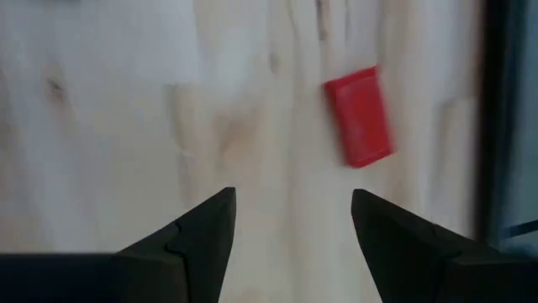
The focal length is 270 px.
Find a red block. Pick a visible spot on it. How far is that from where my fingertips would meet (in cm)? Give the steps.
Where the fingertips would meet: pixel (295, 199), depth ≈ 10.9 cm
Red block: pixel (361, 116), depth ≈ 18.0 cm
Forward = object depth - fingertip depth = 18.0 - 10.9 = 7.1 cm
Right of the fingertips ≈ 5.0 cm
Down from the fingertips ≈ -4.3 cm
Distance = √(forward² + right² + down²) = √(7.1² + 5.0² + (-4.3)²) = 9.7 cm
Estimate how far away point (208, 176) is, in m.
0.170
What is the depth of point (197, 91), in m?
0.161
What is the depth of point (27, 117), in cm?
13.7
